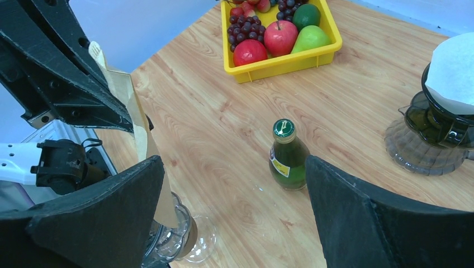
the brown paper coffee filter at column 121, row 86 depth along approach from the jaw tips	50 mm
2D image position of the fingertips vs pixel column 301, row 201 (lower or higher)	higher
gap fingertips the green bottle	178 mm
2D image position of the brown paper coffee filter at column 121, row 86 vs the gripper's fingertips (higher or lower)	higher
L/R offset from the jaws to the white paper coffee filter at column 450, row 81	right by 228 mm
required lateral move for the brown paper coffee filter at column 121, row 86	left
